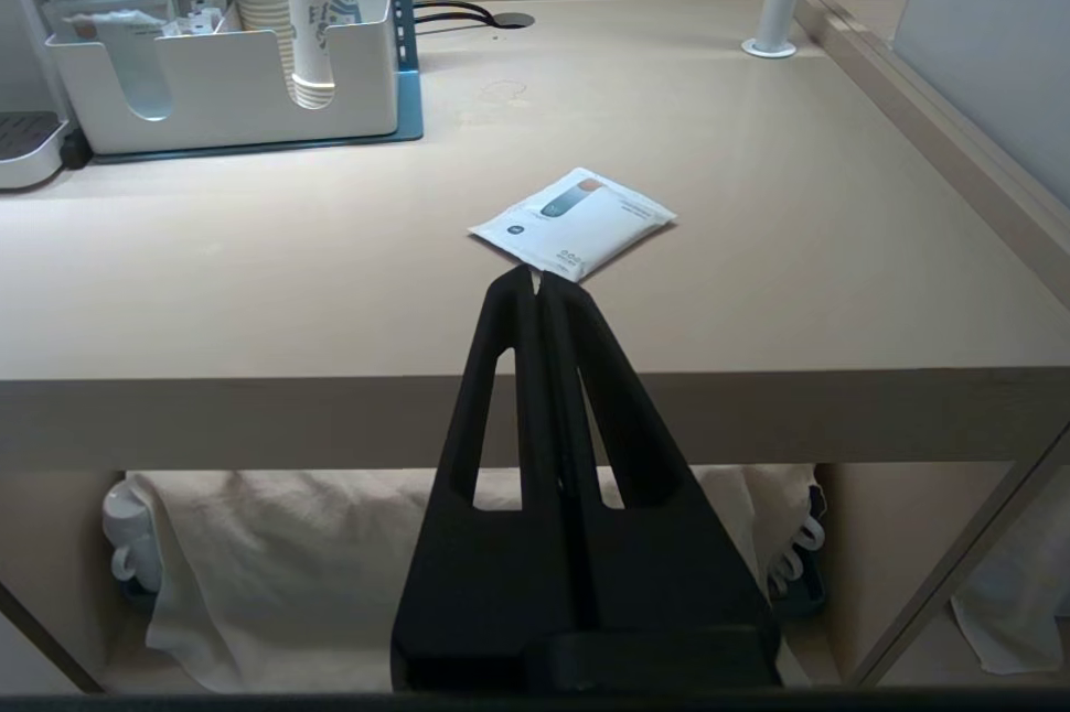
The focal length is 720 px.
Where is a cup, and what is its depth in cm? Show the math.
Position in the image: (323, 2)
Edges: (292, 24), (360, 17)
Span in pixels = √((360 − 292)² + (24 − 17)²) = 68 px
Physical span ≈ 5.8 cm
Depth = focal length × physical span / span in pixels = 720 × 5.8 / 68 = 61.4 cm
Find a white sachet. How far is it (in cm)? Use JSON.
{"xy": [574, 225], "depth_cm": 54.7}
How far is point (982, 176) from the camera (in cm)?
54.7
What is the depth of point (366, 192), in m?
0.60
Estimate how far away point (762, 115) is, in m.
0.69
